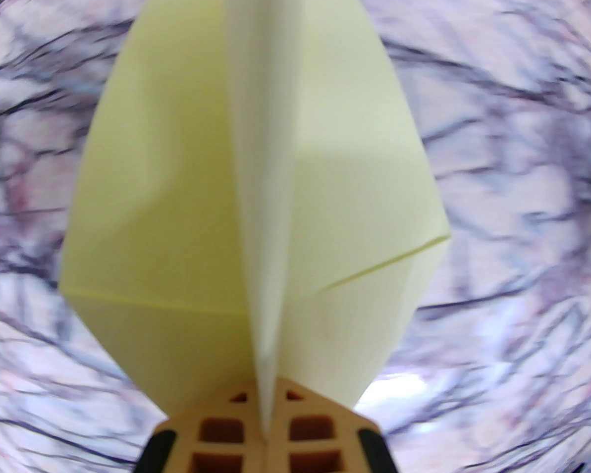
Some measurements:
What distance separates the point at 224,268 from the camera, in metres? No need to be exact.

I'd estimate 0.08 m.

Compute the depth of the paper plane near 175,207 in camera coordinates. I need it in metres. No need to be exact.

Approximately 0.08 m.

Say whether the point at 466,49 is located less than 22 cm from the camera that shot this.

Yes

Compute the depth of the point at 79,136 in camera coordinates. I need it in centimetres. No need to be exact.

Close to 13 cm.

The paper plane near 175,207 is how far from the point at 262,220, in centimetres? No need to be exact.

The distance is about 2 cm.

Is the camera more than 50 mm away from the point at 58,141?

Yes

